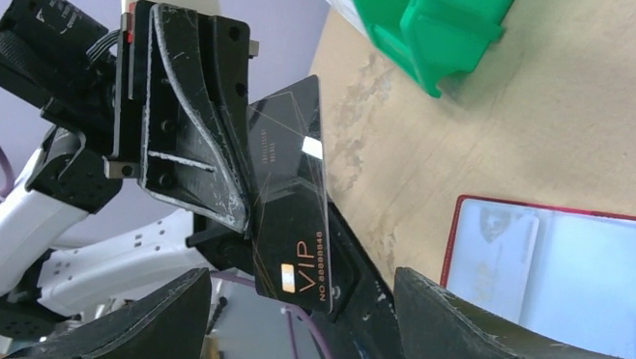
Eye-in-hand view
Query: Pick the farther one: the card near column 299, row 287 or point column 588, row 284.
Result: point column 588, row 284
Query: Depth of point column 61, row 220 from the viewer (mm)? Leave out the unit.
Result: 356
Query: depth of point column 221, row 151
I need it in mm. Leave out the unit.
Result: 198
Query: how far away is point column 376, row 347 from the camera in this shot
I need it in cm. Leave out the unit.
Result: 37.2
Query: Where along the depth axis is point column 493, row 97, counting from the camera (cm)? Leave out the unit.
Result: 30.7
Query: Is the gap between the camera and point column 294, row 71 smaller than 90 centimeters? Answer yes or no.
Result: Yes.
